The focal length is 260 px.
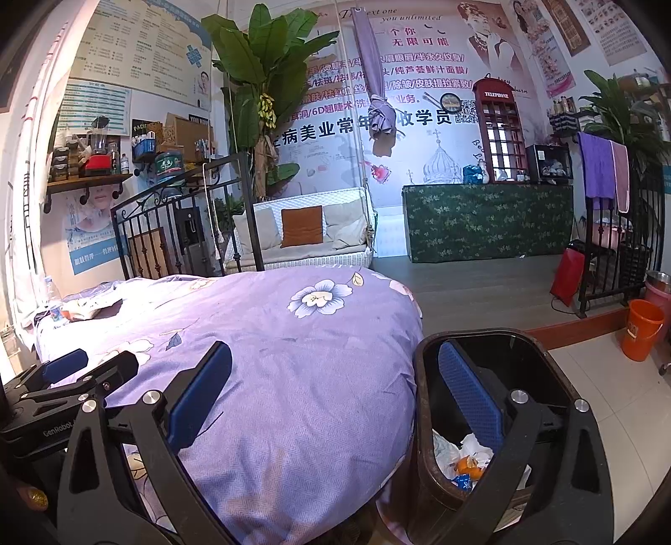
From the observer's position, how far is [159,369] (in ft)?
0.924

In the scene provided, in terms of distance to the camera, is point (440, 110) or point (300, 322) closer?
point (300, 322)

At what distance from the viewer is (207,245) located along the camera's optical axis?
2100 mm

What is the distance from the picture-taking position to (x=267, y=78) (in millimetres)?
1929

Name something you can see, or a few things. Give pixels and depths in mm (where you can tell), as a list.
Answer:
- dark trash bin (424, 403): 253 mm
- orange scrap (464, 465)

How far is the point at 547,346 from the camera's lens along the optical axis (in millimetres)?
1002

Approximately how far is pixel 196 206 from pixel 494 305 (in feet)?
7.765

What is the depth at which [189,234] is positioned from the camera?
183.2cm

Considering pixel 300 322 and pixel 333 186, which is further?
pixel 333 186

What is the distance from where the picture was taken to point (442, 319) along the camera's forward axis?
1350 millimetres

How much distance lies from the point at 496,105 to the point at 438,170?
1.120 m

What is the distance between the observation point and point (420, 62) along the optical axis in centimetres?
211.1

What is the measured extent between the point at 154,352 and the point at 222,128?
9.898 feet

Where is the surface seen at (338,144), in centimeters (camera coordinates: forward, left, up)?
(261.2, -1.6, 141.8)

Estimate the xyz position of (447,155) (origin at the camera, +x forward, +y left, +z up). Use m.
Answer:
(2.407, -1.188, 1.263)

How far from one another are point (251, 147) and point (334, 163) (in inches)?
36.46

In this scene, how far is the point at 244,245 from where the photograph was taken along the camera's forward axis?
6.827ft
